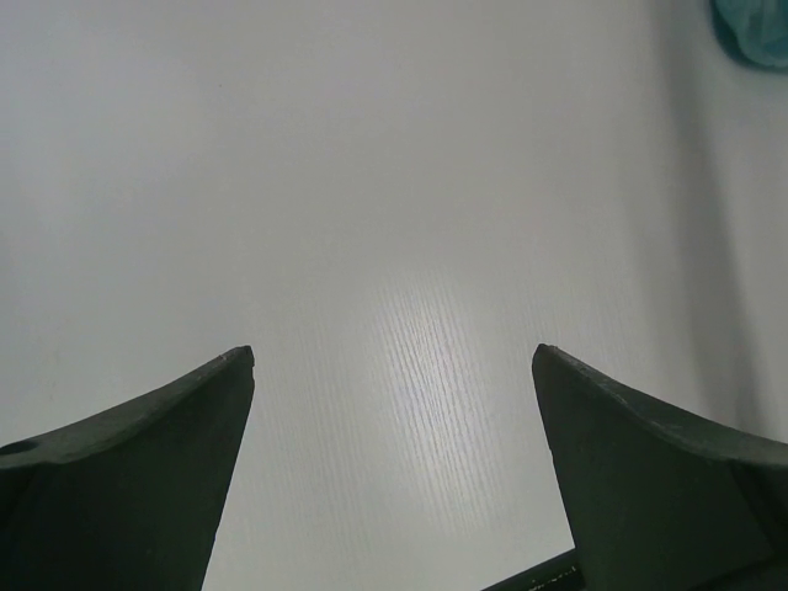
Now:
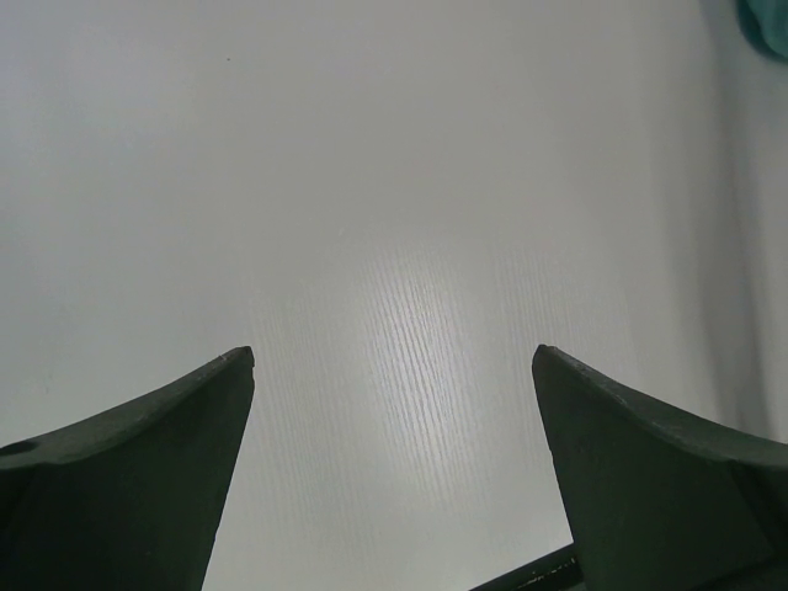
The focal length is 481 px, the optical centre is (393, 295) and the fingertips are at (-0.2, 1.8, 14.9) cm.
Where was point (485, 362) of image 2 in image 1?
[476, 367]
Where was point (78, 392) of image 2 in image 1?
[79, 396]
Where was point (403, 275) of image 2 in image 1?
[391, 283]
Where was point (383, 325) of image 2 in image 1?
[372, 331]
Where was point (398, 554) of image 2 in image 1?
[393, 559]
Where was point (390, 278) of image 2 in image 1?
[380, 285]
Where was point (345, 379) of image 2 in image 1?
[336, 384]
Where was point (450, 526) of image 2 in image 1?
[444, 531]
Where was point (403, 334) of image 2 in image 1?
[392, 339]
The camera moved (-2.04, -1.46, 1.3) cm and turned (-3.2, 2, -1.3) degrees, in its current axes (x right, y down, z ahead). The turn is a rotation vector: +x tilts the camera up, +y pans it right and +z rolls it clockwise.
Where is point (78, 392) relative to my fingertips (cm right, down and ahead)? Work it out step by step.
Match in image 1: (79, 396)
Lens distortion: small
Corrected for the turn = (79, 396) rotated by (3.2, -2, 1.3) degrees = (56, 363)
Shift in y = 363 - 392 = -29 px
Pixels from centre = 363 - 295 = 68 px
Depth = (focal length · move down - pixels from centre · move ahead) / shift = (481 · (-1.46) - 68 · 1.3) / (-29) = (-702.26 - 88.4) / (-29) = -790.66 / (-29) = 27.3 cm
Right of the camera ≈ -18.1 cm
Down from the camera ≈ 5.6 cm
Offset = (right, down, depth) - fingertips = (-18.1, 5.6, 27.3) - (-0.2, 1.8, 14.9) = (-17.9, 3.8, 12.4) cm
Between the fingers? no
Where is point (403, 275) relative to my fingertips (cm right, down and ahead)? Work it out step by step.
Match in image 1: (391, 283)
Lens distortion: small
Corrected for the turn = (391, 283) rotated by (3.2, -2, 1.3) degrees = (375, 256)
Shift in x = 375 - 403 = -28 px
Pixels from centre = 375 - 393 = -18 px
Depth = (focal length · move right - pixels from centre · move ahead) / shift = (481 · (-2.04) - (-18) · 1.3) / (-28) = (-981.24 - (-23.4)) / (-28) = -957.84 / (-28) = 34.2 cm
Right of the camera = (x - centre x) · depth / focal length = (403 - 393) · 34.2 / 481 = 0.7 cm
Down from the camera = (y - centre y) · depth / focal length = (275 - 295) · 34.2 / 481 = -1.4 cm
Offset = (right, down, depth) - fingertips = (0.7, -1.4, 34.2) - (-0.2, 1.8, 14.9) = (0.9, -3.2, 19.3) cm
Between the fingers? no
